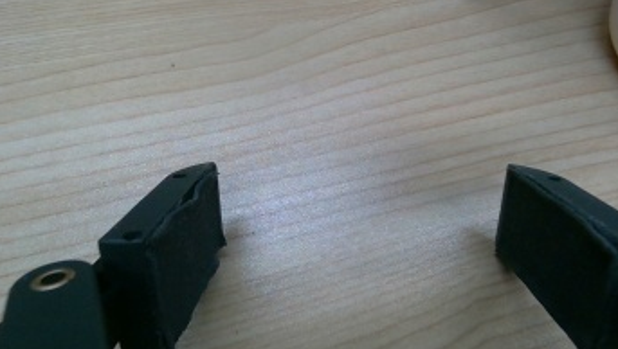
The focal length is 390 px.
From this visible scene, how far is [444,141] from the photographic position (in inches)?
4.68

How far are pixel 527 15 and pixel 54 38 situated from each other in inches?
6.90

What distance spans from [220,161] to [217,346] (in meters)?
0.051

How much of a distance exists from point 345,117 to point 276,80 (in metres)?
0.027

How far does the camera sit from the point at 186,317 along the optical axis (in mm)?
73

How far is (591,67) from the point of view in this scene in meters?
0.131

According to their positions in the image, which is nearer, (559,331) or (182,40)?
(559,331)

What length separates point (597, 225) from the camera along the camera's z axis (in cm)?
6.4

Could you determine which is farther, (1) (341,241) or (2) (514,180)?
(1) (341,241)

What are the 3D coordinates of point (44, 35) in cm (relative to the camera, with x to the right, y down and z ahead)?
(-9.7, -5.1, 14.4)

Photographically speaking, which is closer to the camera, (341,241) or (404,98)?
(341,241)

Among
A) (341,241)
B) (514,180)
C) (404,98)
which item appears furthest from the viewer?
(404,98)

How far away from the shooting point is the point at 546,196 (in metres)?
0.074

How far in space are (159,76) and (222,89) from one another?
0.075ft

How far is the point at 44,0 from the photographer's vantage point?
153mm

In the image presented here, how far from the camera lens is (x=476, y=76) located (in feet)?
0.428

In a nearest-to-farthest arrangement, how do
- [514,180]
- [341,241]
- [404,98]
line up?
[514,180]
[341,241]
[404,98]

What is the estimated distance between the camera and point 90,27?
0.145 meters

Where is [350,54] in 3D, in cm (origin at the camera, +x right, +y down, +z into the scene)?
(1.5, -4.2, 13.6)

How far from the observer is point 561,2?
0.147 metres

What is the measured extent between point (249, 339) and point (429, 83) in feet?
0.313

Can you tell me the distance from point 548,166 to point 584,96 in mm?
33

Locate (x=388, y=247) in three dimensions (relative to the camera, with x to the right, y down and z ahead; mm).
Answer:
(21, 19, 104)
